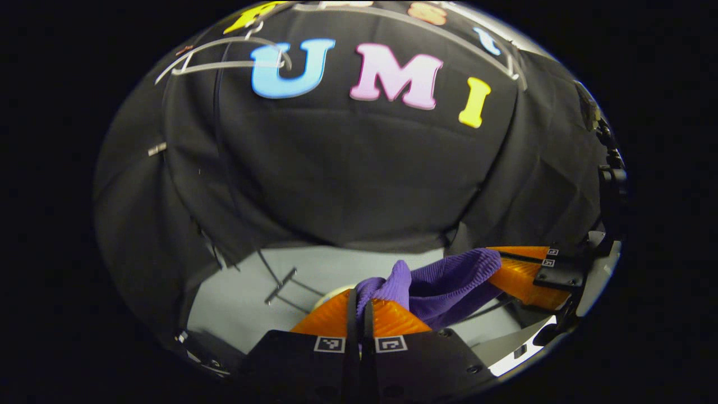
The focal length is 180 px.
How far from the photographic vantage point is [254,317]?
65.0 cm

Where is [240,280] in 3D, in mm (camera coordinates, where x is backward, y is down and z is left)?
(-843, 535, 729)

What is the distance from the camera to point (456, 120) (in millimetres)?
576

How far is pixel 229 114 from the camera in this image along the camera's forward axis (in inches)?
17.76

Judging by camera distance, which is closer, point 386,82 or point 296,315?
point 386,82

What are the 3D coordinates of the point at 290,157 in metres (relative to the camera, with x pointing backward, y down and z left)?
(-0.615, -0.199, 0.253)

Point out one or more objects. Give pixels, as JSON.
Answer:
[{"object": "purple ribbed garment", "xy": [449, 278]}]

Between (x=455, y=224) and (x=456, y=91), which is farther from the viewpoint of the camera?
(x=455, y=224)

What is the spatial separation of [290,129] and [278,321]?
1.030 metres

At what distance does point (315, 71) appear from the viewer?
424 millimetres

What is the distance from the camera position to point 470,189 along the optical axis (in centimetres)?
80.9

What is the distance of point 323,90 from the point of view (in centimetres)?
48.0

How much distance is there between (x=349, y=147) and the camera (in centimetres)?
62.8

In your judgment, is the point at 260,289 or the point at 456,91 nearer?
the point at 456,91

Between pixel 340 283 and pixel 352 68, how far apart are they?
124.7cm

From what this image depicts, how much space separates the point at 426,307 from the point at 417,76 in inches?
29.04

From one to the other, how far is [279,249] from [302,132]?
79.1cm

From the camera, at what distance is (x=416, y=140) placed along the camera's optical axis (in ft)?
2.029
